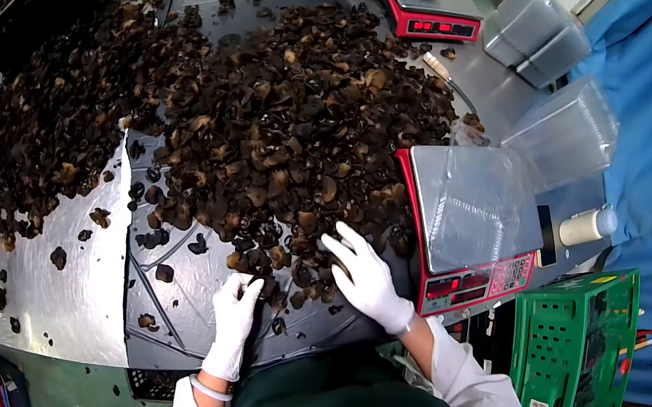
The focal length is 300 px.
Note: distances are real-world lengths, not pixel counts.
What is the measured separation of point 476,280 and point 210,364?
49.5cm

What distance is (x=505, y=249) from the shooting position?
1.555 feet

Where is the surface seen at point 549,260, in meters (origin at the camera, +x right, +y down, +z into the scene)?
(0.591, 0.152, 0.612)

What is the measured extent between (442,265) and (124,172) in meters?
0.623

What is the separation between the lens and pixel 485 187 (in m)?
0.496

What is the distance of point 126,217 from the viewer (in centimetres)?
47.7

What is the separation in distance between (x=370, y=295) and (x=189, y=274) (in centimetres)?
30.8

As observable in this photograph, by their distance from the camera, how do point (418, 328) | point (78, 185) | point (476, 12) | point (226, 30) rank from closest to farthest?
1. point (418, 328)
2. point (78, 185)
3. point (226, 30)
4. point (476, 12)

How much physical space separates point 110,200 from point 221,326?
345mm

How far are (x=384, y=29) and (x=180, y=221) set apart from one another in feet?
2.266

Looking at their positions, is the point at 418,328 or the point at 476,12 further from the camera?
the point at 476,12

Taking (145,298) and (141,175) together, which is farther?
(141,175)

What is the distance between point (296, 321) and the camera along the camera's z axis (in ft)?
1.621

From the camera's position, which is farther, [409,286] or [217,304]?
[409,286]

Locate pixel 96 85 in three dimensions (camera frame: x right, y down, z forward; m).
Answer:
(-0.512, -0.262, 0.475)

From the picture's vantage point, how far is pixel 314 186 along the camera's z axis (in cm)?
51.9

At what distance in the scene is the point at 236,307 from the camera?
1.336 feet

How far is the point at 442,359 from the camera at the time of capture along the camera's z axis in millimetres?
356

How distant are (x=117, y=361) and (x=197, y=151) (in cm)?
44.7

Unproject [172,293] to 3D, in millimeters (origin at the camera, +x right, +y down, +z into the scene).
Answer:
(-273, 163, 462)

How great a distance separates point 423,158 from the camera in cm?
48.8

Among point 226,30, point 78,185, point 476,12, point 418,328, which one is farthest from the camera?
point 476,12

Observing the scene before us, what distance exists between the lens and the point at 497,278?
1.697 ft
